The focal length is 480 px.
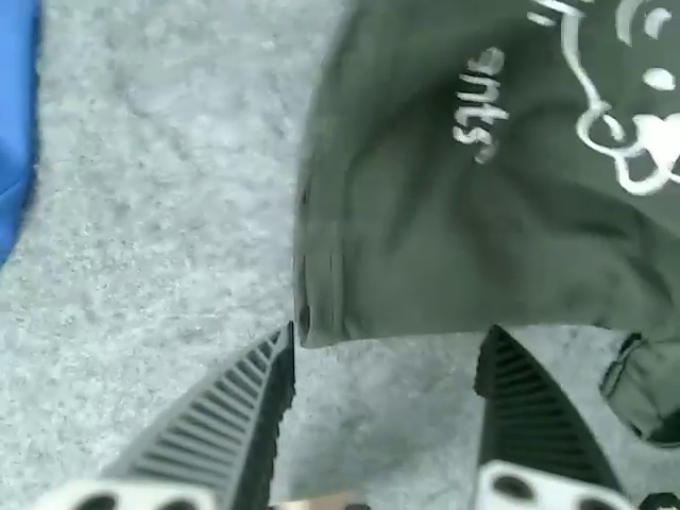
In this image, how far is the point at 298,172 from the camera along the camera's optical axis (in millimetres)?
194

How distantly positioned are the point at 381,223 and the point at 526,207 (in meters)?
0.060

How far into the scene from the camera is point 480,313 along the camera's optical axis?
0.210 m

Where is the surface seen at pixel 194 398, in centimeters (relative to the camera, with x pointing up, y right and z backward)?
(-2.9, -2.7, -9.7)

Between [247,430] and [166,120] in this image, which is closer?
[247,430]

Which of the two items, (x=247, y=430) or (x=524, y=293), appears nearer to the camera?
(x=247, y=430)

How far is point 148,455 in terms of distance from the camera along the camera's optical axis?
3.25 inches

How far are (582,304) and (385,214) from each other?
0.317 feet

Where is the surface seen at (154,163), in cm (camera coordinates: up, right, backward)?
(3.6, -7.0, -19.2)

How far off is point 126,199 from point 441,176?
12.8cm

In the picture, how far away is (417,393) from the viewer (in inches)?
9.24

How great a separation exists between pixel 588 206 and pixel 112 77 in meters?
0.193

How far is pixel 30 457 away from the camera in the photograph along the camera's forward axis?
22.7 cm

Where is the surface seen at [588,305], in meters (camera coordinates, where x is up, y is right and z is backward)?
(-0.023, 0.112, -0.211)

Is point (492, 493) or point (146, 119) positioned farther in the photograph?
point (146, 119)

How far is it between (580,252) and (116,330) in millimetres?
200

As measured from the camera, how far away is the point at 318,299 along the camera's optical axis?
0.203 metres

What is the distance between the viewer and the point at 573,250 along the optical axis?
0.202 meters

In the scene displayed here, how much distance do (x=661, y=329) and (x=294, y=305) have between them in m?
0.165

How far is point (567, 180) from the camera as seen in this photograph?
0.195 m

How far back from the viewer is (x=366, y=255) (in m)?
0.200
